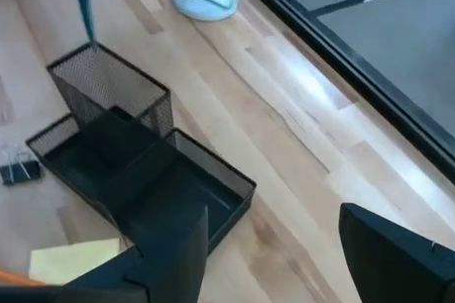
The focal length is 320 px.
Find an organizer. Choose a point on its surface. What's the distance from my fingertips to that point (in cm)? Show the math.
Where the fingertips would meet: at (281, 220), depth ≈ 10.9 cm
Organizer: at (140, 170), depth ≈ 31.0 cm
Forward = object depth − fingertip depth = 31.0 − 10.9 = 20.1 cm
Right of the fingertips ≈ -11.6 cm
Down from the fingertips ≈ -1.4 cm
Distance = √(forward² + right² + down²) = √(20.1² + (-11.6)² + (-1.4)²) = 23.2 cm
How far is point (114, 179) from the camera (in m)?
0.283
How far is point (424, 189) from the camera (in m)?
0.385
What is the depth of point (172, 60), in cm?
45.0
